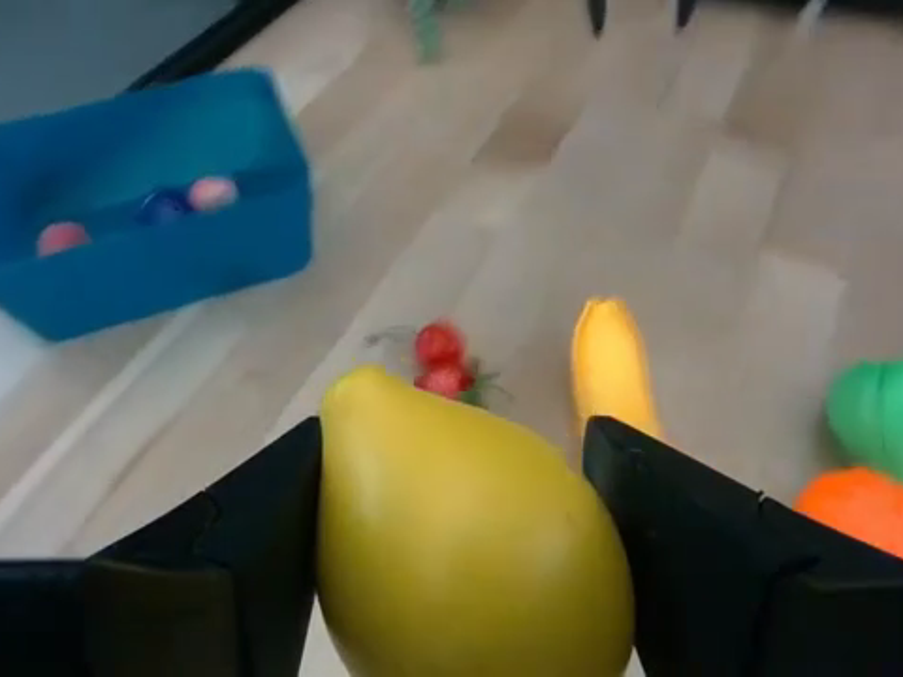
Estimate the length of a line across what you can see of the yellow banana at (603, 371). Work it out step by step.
Actual span: about 3.2 cm
Opposite edges: (573, 375), (646, 366)
Span in the image = sqrt((646 - 573)^2 + (375 - 366)^2) = 74 px
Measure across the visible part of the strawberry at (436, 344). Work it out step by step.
Actual span: about 2.5 cm
Opposite edges: (414, 349), (464, 340)
Span in the image = sqrt((464 - 414)^2 + (349 - 340)^2) = 51 px
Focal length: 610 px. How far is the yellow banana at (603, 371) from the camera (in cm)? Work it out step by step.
Distance = focal length * actual span / span in the image = 610 * 3.2 / 74 = 26.4 cm
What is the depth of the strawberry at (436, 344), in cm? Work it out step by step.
Distance = focal length * actual span / span in the image = 610 * 2.5 / 51 = 29.9 cm
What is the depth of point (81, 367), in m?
0.323
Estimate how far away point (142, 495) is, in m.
0.277
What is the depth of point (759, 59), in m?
0.470
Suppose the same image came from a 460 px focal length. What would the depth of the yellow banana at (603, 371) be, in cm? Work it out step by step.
Distance = focal length * actual span / span in the image = 460 * 3.2 / 74 = 19.9 cm
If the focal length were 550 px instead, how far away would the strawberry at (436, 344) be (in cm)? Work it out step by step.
Distance = focal length * actual span / span in the image = 550 * 2.5 / 51 = 27.0 cm
